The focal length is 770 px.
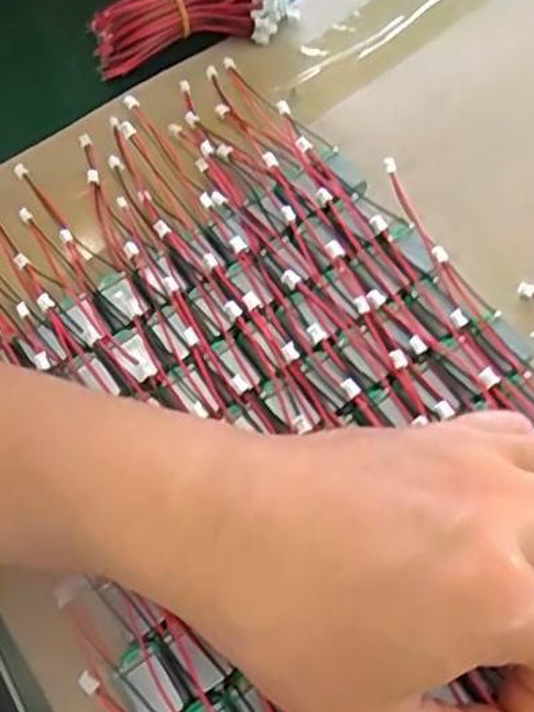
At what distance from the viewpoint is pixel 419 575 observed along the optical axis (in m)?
0.199

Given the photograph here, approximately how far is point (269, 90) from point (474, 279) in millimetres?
148

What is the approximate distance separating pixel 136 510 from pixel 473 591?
89 millimetres

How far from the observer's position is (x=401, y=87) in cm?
40.1

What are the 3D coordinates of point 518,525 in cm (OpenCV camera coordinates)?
(6.8, 4.5, 21.6)

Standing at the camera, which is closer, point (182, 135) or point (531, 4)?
point (182, 135)

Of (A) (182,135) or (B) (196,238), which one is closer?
(B) (196,238)

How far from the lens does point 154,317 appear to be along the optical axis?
32.6 cm

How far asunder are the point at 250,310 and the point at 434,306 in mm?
78

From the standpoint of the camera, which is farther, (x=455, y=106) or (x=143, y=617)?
(x=455, y=106)

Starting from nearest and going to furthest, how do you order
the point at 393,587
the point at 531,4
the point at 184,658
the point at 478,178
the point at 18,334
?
the point at 393,587, the point at 184,658, the point at 18,334, the point at 478,178, the point at 531,4

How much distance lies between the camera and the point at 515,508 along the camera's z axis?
0.217 metres

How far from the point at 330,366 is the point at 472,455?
99 millimetres

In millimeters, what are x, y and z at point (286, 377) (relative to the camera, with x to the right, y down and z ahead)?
(8, 8, 312)

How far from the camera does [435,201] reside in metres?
0.363

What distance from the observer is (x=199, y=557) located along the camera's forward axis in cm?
21.0

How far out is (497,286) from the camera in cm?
35.0

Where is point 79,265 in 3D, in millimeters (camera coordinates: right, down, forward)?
(-83, -40, 337)

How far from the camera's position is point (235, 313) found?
12.32 inches

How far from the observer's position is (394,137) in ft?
1.252

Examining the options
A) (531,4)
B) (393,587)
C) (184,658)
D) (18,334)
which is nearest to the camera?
(393,587)

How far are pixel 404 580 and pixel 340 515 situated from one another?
24mm

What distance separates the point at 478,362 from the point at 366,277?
0.059 meters
